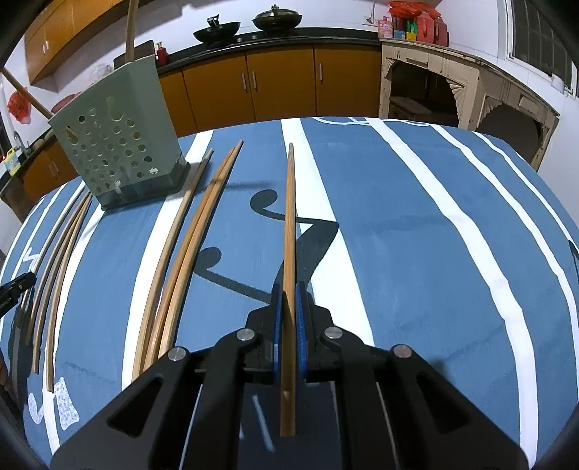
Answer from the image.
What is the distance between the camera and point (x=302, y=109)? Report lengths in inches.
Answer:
I'd say 47.8 inches.
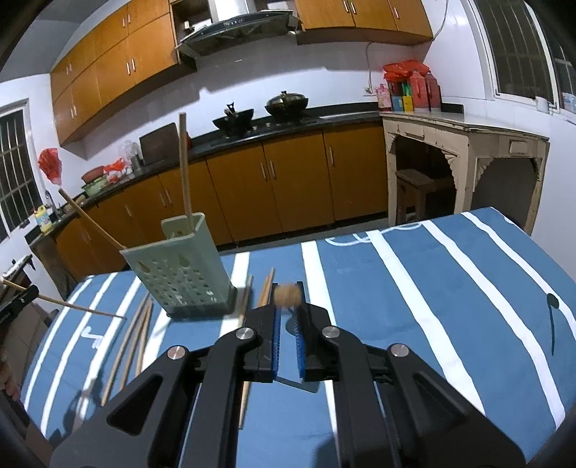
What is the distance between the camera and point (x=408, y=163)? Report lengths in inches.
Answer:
I'd say 50.9 inches.
